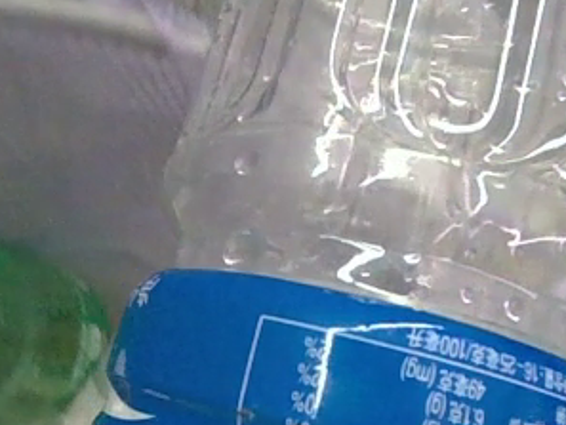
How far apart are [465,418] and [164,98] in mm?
131

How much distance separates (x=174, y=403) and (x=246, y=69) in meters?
0.043

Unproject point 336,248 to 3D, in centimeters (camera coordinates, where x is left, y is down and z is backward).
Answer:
(-0.6, 0.4, -7.8)

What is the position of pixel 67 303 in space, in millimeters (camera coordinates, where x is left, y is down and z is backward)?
(67, 29, -231)

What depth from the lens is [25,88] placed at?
0.169 m

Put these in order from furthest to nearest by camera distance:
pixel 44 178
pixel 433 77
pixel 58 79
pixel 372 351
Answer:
pixel 44 178
pixel 58 79
pixel 433 77
pixel 372 351

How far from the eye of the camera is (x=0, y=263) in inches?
8.01

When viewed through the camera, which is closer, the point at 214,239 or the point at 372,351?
the point at 372,351

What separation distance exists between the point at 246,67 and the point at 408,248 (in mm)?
32

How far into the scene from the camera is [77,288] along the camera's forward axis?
23.7cm

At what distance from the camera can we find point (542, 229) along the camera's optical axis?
0.266ft

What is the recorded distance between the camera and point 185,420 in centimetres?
6.7

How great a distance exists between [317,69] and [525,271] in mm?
32

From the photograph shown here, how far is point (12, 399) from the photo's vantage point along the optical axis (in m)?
0.212

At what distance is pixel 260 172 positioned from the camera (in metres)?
0.084

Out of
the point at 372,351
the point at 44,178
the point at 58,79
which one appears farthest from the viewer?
the point at 44,178

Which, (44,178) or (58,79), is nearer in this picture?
(58,79)

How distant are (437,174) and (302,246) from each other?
16mm

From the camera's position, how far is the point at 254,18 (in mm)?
96

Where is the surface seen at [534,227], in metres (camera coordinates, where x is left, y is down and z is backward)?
(-0.027, 0.002, -0.081)

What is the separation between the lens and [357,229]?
7.8cm

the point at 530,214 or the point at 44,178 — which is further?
the point at 44,178

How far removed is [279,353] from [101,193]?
150 mm
